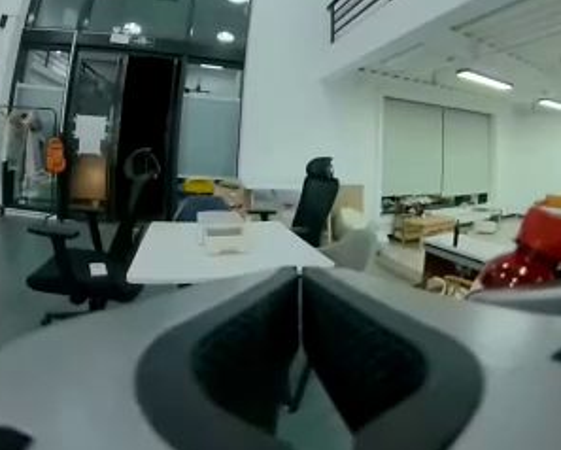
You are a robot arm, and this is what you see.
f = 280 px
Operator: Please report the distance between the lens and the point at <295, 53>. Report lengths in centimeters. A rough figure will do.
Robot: About 376 cm.
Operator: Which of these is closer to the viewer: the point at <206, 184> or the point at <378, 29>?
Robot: The point at <378, 29>.
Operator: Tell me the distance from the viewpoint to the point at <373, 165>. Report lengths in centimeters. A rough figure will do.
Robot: About 457 cm.
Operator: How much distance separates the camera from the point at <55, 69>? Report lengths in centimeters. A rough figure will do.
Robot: About 309 cm.
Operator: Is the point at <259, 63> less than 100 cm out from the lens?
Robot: No.
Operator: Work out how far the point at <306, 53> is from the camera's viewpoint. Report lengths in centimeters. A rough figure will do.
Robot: About 380 cm.
